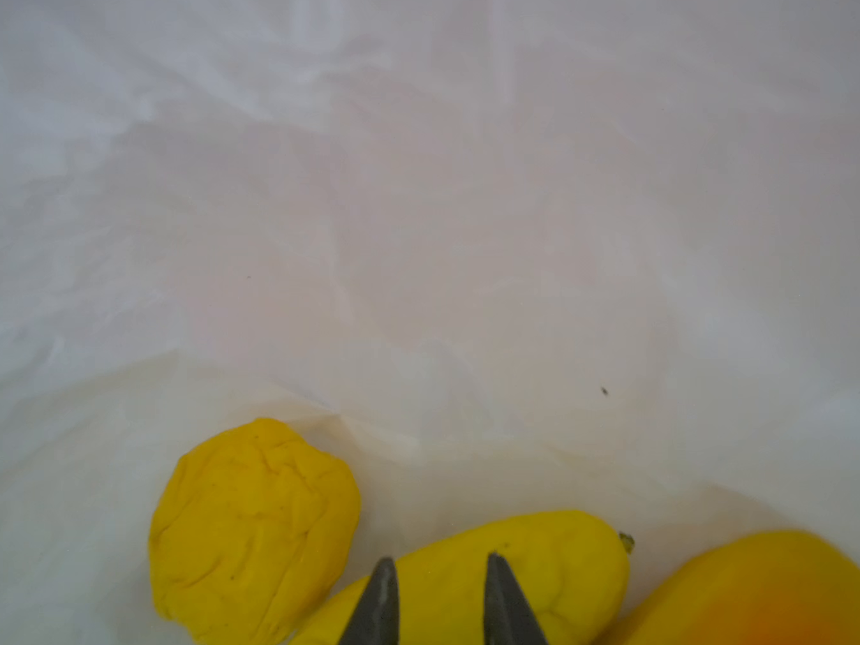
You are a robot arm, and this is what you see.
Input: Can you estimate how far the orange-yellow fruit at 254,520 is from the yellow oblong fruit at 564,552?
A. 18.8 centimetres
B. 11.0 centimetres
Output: B.
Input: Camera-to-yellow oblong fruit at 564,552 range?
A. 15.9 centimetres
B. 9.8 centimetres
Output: A.
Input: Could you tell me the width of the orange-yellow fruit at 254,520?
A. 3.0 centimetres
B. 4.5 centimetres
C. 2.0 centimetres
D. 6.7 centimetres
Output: D.
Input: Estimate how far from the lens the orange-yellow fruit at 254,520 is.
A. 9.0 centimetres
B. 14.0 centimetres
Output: B.
